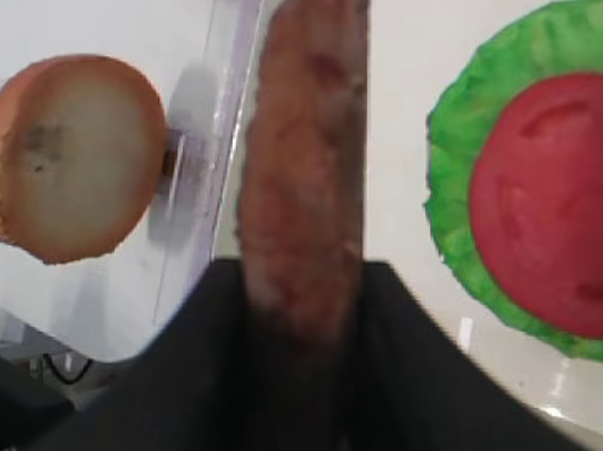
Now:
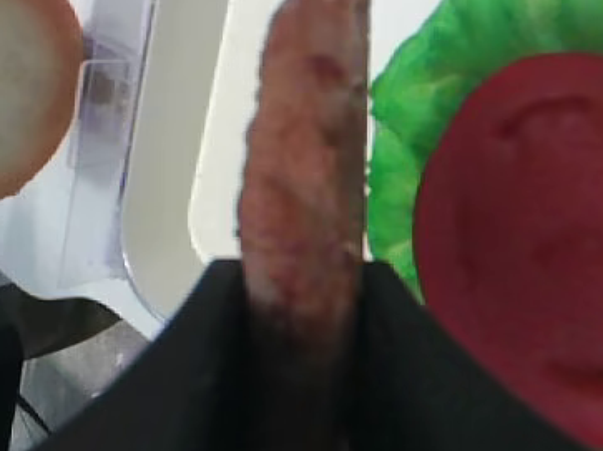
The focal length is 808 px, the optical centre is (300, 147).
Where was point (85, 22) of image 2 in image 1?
[166, 115]
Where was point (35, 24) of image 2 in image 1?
[136, 112]
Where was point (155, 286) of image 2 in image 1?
hidden
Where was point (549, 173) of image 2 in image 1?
[561, 154]
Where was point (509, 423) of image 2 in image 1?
on the gripper
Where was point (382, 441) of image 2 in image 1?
on the gripper
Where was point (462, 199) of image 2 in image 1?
[502, 184]
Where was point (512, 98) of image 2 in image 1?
[531, 110]
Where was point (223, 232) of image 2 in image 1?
hidden
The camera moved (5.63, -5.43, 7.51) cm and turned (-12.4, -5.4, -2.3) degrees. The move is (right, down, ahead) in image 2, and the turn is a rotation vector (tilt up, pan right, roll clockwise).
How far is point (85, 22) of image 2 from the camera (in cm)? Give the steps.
Match in image 1: (166, 115)
Lens distortion: small
With the camera's turn undone = (166, 115) rotated by (12.4, 5.4, 2.3) degrees = (245, -67)
Shift in x = 245 - 85 = 160 px
Pixels from centre = 245 - 300 = -55 px
Depth = (focal length · move right - pixels from centre · move ahead) / shift = (808 · 5.63 - (-55) · 7.51) / 160 = (4549.04 - (-413.05)) / 160 = 4962.09 / 160 = 31.0 cm
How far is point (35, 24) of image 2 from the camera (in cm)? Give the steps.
Match in image 1: (136, 112)
Lens distortion: small
With the camera's turn undone = (136, 112) rotated by (12.4, 5.4, 2.3) degrees = (215, -71)
Shift in x = 215 - 35 = 180 px
Pixels from centre = 215 - 300 = -85 px
Depth = (focal length · move right - pixels from centre · move ahead) / shift = (808 · 5.63 - (-85) · 7.51) / 180 = (4549.04 - (-638.35)) / 180 = 5187.39 / 180 = 28.8 cm
